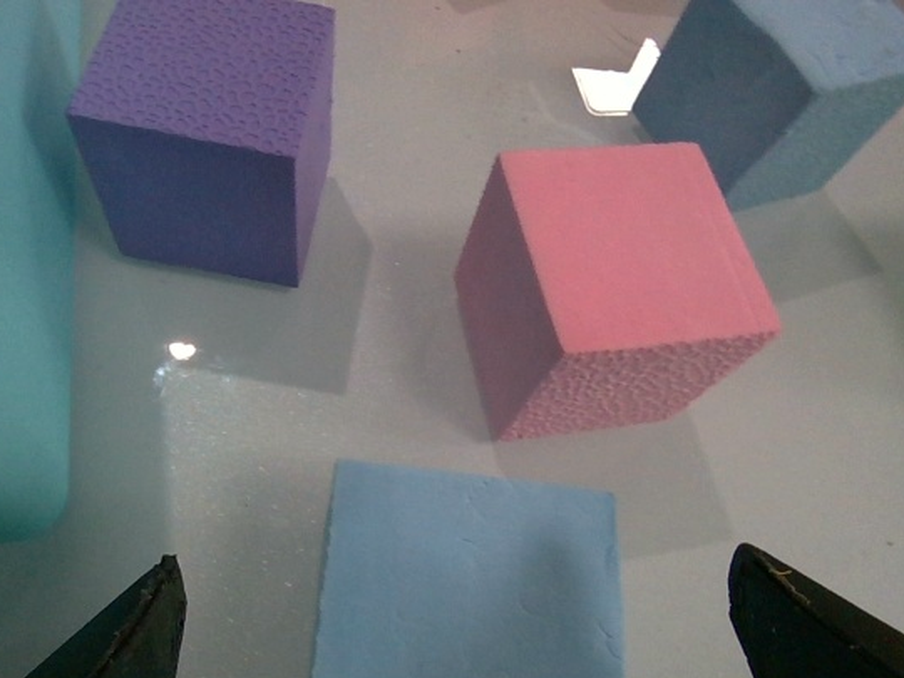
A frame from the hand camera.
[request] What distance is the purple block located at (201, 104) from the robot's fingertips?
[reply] 131 millimetres
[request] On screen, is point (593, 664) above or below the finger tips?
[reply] below
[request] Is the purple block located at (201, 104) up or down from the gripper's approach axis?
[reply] up
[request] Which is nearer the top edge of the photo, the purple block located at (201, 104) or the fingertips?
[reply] the purple block located at (201, 104)
